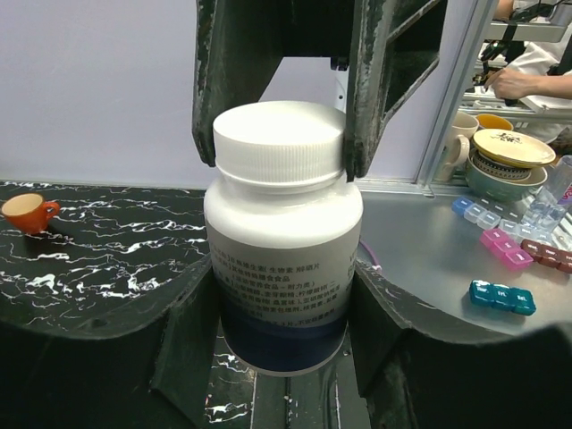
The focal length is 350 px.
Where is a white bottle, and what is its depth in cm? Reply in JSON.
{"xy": [282, 210], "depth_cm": 9.2}
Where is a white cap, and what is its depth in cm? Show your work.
Location: (271, 143)
Opposite edges: (214, 144), (341, 144)
Size in pixels = 341 - 214 = 127 px
Actual size: about 3.3 cm
Distance from the camera = focal length * actual size / size in pixels = 350 * 3.3 / 127 = 9.1 cm
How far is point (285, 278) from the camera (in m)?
0.098
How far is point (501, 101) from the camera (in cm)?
118.6
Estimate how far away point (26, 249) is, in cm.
59.1
